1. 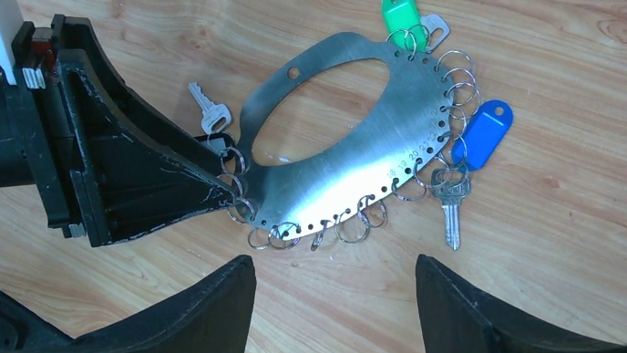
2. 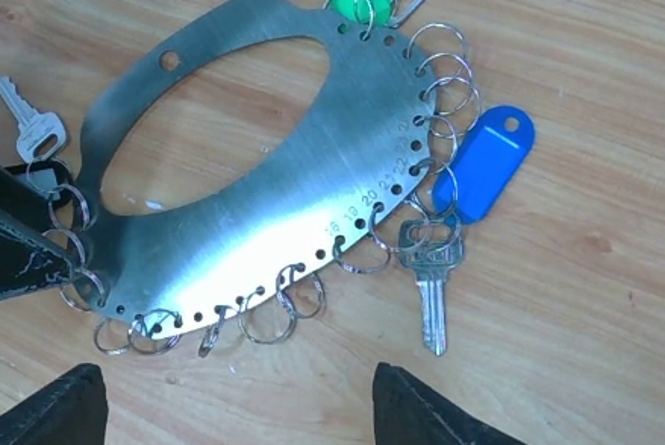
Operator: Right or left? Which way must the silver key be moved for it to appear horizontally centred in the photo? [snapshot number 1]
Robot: Left.
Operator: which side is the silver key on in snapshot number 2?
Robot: Right.
